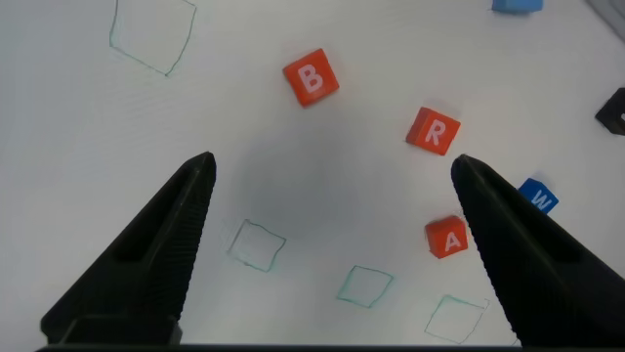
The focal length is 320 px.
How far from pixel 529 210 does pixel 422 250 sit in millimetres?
220

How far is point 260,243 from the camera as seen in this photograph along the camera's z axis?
26.6cm

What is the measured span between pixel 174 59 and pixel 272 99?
7.1 centimetres

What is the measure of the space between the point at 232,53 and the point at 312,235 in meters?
0.156

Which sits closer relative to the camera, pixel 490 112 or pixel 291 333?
pixel 490 112

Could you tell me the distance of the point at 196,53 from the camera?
213 millimetres

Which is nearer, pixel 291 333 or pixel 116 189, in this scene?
pixel 116 189

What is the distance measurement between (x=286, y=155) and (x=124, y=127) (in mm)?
117

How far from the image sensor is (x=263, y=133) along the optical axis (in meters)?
0.237

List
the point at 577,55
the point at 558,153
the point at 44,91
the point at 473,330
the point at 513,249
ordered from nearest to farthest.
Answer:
the point at 513,249
the point at 44,91
the point at 577,55
the point at 558,153
the point at 473,330

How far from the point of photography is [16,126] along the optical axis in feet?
0.688

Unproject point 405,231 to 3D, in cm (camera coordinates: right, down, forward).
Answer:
(9.0, 5.1, 28.5)

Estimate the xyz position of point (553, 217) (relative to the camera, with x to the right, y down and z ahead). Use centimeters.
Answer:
(24.3, 4.2, 30.8)

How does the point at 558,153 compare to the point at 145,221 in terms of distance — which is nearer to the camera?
the point at 145,221

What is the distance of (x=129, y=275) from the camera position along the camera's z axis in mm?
72

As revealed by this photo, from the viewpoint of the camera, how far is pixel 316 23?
219mm

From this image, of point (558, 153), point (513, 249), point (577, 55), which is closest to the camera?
point (513, 249)

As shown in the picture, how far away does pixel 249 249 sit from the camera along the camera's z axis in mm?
266

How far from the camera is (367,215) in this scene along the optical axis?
27.4cm

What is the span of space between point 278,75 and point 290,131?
0.135ft

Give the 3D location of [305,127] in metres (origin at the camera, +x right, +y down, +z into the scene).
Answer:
(-0.001, -0.036, 0.241)

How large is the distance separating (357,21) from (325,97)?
5.7 cm

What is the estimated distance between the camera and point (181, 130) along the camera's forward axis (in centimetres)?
22.7
